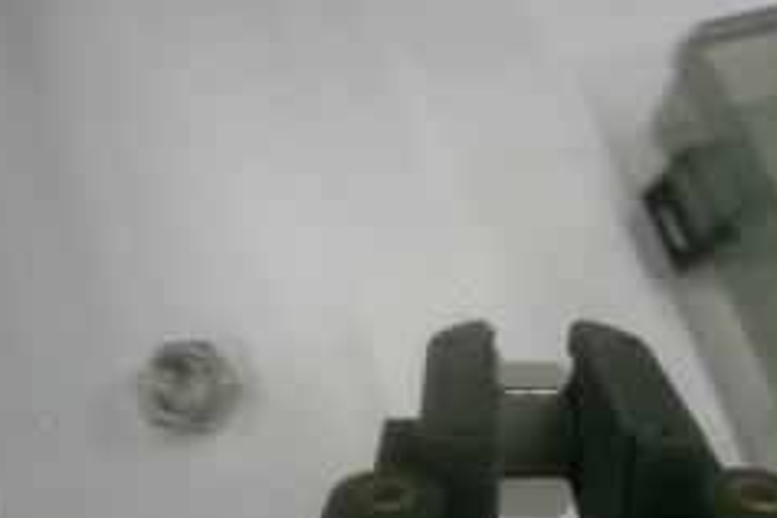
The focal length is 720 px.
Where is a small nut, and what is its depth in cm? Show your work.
Pixel: (188, 378)
Edge pixels: (139, 386), (234, 386)
Size in the image = 234 - 139 = 95 px
True size ≈ 2.2 cm
Distance from the camera = focal length · true size / size in the image = 720 · 2.2 / 95 = 16.7 cm
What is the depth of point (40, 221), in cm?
19.7
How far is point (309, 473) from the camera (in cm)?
18.0
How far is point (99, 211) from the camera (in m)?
0.199
